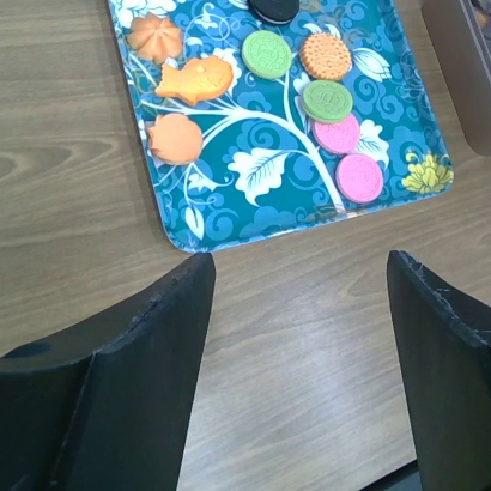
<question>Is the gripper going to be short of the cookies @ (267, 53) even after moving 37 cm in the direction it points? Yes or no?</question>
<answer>No.</answer>
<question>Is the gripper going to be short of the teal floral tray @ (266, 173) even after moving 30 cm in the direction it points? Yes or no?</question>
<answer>No.</answer>
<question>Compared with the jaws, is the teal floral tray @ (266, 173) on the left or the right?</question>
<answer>left</answer>
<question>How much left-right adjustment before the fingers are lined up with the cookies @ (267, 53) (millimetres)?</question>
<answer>29 left</answer>
